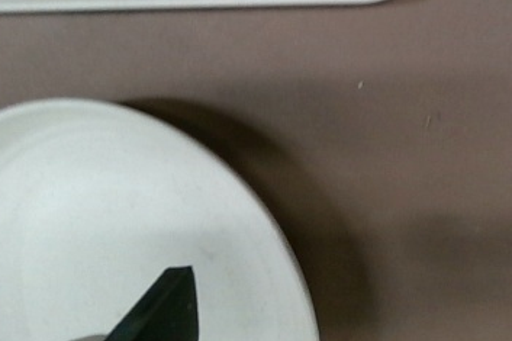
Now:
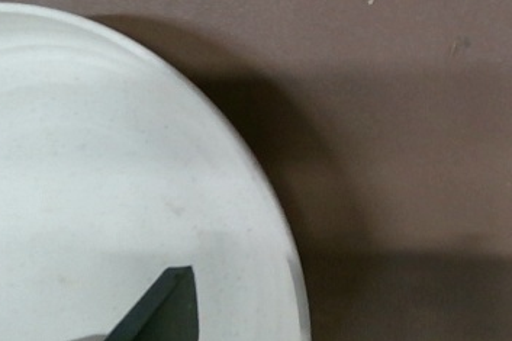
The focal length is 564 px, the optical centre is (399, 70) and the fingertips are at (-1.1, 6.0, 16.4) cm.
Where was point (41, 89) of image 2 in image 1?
[93, 157]
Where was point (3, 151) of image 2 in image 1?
[64, 207]
